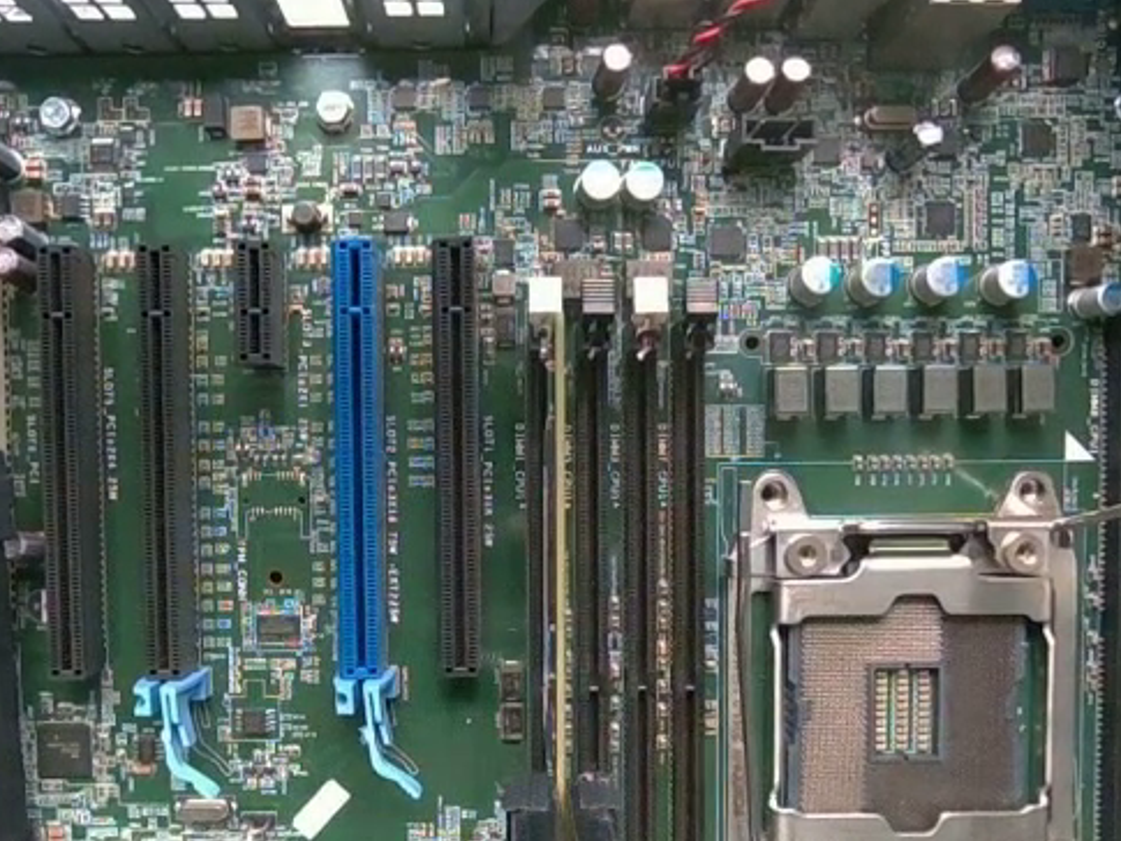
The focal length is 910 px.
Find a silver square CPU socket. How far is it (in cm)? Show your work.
Pixel: (916, 694)
Edges: (769, 707), (1074, 700)
Apparent span = √((1074 - 769)² + (707 - 700)²) = 305 px
Actual span ≈ 6.7 cm
Depth = focal length · actual span / apparent span = 910 · 6.7 / 305 = 20.0 cm
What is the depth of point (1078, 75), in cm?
19.2
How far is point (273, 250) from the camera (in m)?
0.19
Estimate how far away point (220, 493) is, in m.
0.20
